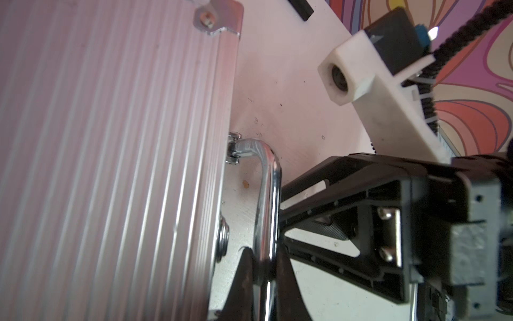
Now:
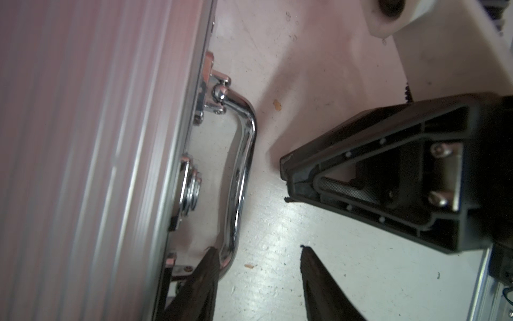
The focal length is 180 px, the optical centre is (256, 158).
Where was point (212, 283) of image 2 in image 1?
on the gripper
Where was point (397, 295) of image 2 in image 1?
out of view
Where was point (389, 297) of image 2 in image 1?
out of view
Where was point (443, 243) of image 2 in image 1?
moved
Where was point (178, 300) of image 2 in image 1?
on the gripper
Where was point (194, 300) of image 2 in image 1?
on the gripper
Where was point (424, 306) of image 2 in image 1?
out of view
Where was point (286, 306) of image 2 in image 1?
out of view
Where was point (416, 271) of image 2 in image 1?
out of view
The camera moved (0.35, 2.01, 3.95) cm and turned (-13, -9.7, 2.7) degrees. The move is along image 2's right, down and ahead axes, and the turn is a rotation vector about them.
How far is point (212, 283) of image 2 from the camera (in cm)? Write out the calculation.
In image 1: it moves with the camera, so can't triangulate
Estimated depth ≈ 8.7 cm
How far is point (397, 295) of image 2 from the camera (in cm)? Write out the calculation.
In image 1: out of view, so can't triangulate
Estimated depth ≈ 17.6 cm
